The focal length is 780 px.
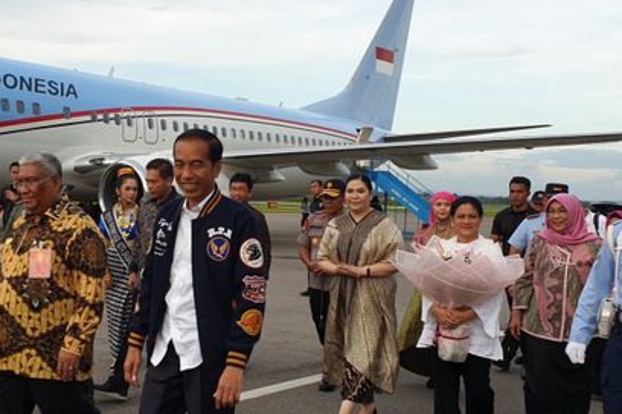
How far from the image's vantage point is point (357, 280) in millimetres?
5203

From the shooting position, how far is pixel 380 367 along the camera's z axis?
501 cm

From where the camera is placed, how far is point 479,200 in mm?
4998

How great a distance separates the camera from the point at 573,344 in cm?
404

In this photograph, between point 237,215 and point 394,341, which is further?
point 394,341

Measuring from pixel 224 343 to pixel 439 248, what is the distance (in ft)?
7.46

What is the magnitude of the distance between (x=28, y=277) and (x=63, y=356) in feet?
1.30

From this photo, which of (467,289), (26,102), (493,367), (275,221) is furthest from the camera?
(275,221)

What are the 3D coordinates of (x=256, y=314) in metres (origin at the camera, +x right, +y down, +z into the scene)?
(-0.21, 0.41, 2.95)

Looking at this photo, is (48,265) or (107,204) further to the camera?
(107,204)

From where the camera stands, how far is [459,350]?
4.75m

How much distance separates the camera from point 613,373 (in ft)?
12.8

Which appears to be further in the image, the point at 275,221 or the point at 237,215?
the point at 275,221

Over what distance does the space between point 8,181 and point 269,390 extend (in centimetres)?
1132

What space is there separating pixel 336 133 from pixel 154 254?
2238 cm

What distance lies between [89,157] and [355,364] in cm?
1281

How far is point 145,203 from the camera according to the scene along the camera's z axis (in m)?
5.36

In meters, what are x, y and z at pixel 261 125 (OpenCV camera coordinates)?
(-1.43, -2.30, 22.27)

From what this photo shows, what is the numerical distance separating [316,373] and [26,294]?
3.66m

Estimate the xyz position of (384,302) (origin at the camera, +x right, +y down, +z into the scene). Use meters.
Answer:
(0.47, 0.62, 5.14)

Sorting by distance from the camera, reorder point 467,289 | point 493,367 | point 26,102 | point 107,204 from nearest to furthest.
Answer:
point 467,289 → point 493,367 → point 107,204 → point 26,102

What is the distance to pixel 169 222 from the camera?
3053 mm

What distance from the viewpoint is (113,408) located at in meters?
5.26
